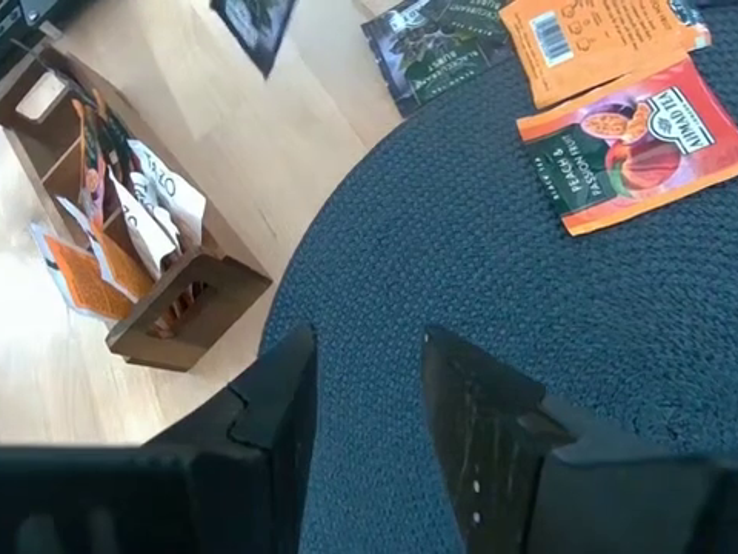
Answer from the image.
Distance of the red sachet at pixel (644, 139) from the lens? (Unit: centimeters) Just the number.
23.2
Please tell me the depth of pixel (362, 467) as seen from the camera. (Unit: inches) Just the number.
9.4
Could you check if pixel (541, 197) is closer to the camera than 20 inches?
Yes
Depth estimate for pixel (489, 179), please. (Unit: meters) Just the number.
0.256
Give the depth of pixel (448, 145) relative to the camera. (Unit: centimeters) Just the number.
26.9
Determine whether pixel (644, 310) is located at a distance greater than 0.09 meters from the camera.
Yes
